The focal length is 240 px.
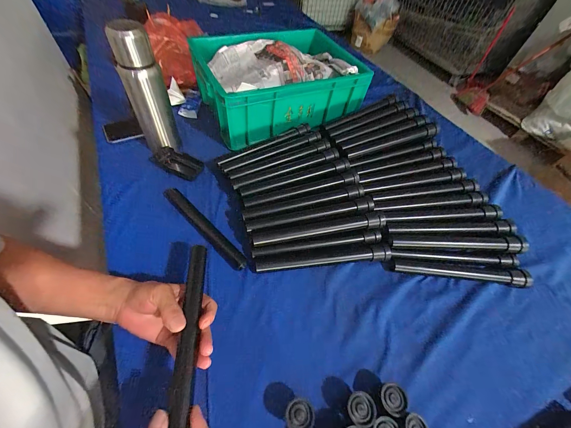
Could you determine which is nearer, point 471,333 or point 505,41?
point 471,333

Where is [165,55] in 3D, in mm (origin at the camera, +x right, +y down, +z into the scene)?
(-342, -451, 693)

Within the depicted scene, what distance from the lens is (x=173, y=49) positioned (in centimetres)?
67.0

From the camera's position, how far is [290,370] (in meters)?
0.347

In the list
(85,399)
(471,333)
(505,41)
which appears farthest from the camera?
(505,41)

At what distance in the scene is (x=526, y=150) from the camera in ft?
5.846

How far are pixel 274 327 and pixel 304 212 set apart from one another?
20.3cm

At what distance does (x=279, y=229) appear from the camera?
436 millimetres

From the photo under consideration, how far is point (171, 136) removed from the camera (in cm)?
54.9

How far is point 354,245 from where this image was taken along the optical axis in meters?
0.455

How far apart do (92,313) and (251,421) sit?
258mm

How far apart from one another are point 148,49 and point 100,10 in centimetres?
86.8

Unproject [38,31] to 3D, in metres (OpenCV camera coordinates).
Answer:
(-0.909, -0.671, 0.893)

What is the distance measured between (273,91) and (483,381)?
2.008 ft

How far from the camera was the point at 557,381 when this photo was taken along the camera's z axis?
36.0 cm

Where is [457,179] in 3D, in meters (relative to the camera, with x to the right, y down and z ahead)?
(0.377, -0.076, 0.531)

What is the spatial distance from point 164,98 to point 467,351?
71.3cm

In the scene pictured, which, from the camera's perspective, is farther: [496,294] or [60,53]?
[60,53]

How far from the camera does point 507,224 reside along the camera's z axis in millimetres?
465

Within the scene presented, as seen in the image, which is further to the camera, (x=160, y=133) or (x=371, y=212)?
(x=160, y=133)

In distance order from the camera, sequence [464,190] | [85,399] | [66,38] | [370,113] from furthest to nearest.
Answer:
1. [66,38]
2. [370,113]
3. [464,190]
4. [85,399]

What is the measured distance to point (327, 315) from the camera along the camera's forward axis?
39.5 cm

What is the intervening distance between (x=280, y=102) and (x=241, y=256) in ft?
1.156
